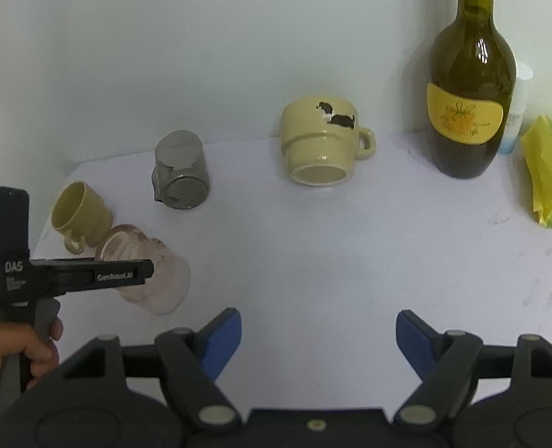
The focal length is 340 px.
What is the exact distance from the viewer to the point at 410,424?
5.0cm

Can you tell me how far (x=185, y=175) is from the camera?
0.394 m

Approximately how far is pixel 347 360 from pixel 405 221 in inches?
5.96

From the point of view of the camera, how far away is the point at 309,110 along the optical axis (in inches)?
13.40

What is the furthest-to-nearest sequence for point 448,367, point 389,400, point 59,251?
point 59,251
point 389,400
point 448,367

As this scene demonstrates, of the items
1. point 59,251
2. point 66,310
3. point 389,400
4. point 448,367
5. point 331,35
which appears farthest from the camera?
point 59,251

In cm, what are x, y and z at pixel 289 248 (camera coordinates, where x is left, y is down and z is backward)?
(-1.4, 2.6, -36.0)

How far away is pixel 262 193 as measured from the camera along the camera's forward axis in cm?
41.1

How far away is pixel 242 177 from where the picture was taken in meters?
0.434

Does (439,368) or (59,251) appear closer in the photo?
(439,368)

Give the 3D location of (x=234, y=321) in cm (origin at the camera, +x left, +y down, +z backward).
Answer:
(1.5, 3.4, -11.7)

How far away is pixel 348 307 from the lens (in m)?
0.306

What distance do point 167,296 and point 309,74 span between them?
0.289 m

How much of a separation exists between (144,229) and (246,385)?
0.859 ft

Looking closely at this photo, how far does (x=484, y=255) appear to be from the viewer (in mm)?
284

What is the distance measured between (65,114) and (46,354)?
423mm

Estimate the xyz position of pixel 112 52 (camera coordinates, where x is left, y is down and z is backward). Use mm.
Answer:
(211, -215, -355)

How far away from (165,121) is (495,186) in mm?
432

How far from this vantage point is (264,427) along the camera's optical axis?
0.173 ft

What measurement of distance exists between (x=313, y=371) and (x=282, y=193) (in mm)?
206

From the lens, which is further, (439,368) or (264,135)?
(264,135)

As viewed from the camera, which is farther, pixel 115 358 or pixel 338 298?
pixel 338 298

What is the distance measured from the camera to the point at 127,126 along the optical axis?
0.478 metres
